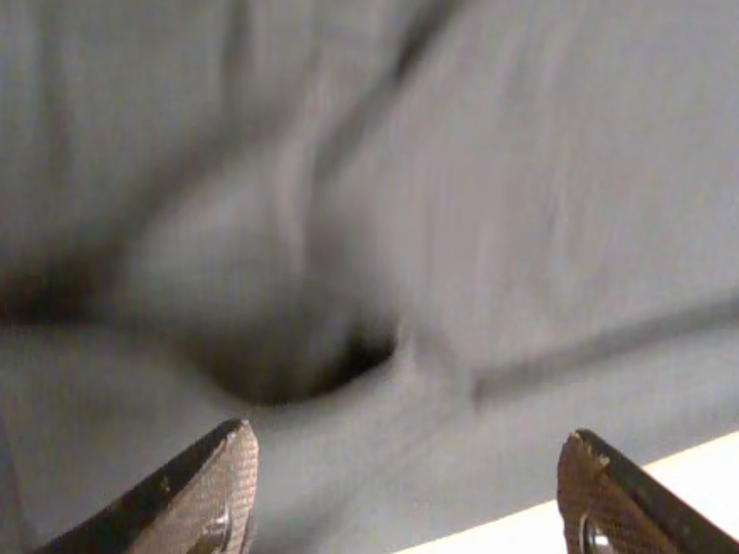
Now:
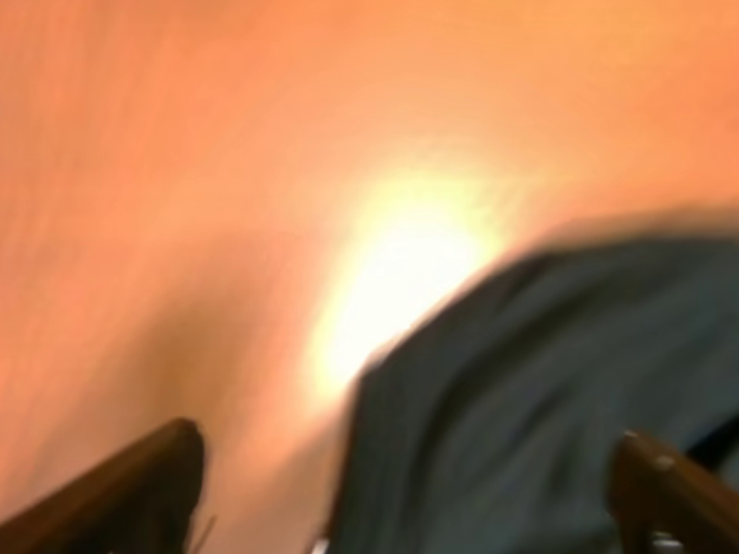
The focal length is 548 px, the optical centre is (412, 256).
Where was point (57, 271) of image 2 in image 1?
out of view
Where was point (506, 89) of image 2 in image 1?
out of view
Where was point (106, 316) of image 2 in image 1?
out of view
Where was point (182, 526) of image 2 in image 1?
on the gripper
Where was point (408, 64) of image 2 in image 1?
out of view
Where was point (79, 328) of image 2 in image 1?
out of view
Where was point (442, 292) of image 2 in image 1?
out of view
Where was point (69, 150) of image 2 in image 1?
out of view
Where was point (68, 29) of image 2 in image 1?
out of view
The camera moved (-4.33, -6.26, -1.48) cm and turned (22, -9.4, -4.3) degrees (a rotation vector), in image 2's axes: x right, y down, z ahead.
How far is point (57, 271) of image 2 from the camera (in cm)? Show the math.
Match in image 1: out of view, so can't triangulate
Depth ≈ 21.5 cm
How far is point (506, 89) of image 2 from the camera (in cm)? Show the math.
Match in image 1: out of view, so can't triangulate
Depth ≈ 26.0 cm
